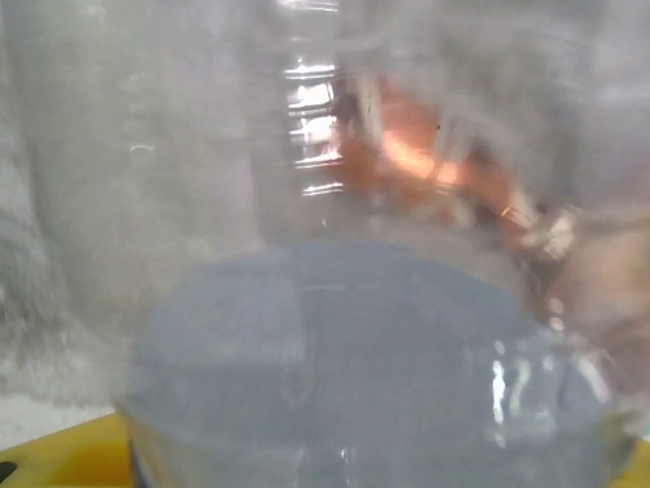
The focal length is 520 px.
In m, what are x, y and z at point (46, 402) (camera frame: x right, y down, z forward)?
(-0.125, 0.071, 0.234)

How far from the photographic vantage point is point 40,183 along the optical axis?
263 mm

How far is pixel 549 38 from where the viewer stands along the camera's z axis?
0.375 m

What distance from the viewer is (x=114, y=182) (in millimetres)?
272

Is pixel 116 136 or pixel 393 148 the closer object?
pixel 393 148

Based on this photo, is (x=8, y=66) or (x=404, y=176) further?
(x=8, y=66)

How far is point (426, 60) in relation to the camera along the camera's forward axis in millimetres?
343

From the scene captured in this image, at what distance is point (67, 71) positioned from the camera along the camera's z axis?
0.284 metres

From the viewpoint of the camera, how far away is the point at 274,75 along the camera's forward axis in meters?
0.311

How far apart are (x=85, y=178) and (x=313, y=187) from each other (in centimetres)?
12.1

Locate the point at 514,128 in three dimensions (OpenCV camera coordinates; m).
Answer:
(0.127, -0.077, 0.341)

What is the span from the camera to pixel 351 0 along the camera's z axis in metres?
0.345

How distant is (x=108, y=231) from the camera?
26.3cm

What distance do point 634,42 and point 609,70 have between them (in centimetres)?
4.4

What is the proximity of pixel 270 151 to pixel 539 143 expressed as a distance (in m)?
0.182

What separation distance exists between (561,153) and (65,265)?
308 millimetres

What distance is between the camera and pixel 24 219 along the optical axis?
25.6 centimetres

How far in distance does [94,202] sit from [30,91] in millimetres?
75

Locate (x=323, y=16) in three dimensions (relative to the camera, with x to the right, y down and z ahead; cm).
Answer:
(-0.1, -15.1, 33.5)

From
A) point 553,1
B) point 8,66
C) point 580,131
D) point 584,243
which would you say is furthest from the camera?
point 553,1

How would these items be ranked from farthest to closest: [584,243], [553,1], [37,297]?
[553,1] → [584,243] → [37,297]

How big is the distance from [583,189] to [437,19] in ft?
0.506

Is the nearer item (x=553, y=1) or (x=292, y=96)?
(x=292, y=96)
